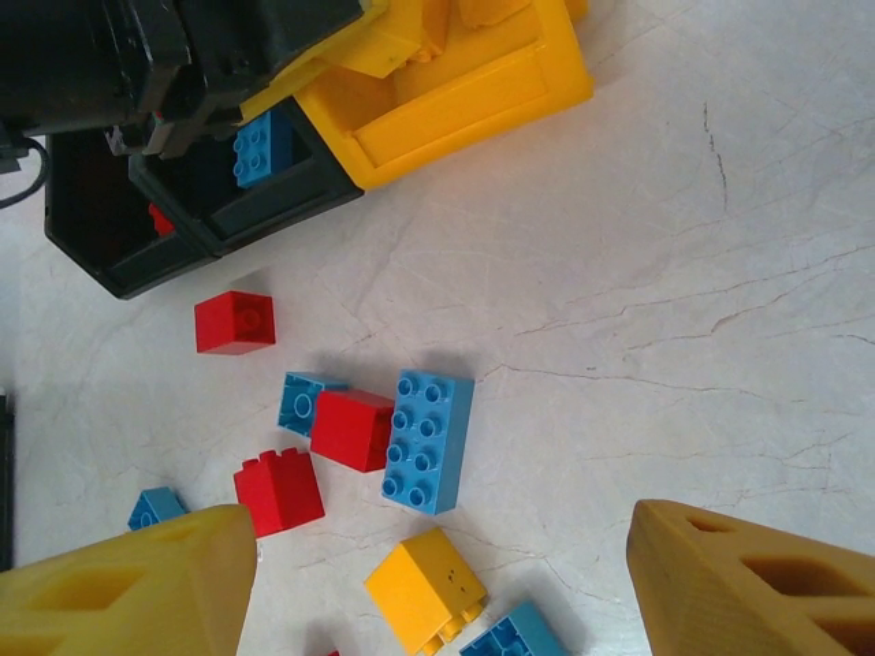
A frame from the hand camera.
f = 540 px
direction to move the small blue brick @ (521, 634) to reach the red lego @ (278, 488), left or right: left
the small blue brick @ (521, 634) is the destination; in depth from the camera, the red cube @ (233, 321) goes closer
The sideways direction that takes the gripper away from the red cube @ (233, 321) is right.
Sliding the small blue brick @ (521, 634) over to the red cube @ (233, 321) would move it in the image in this vertical direction: up.
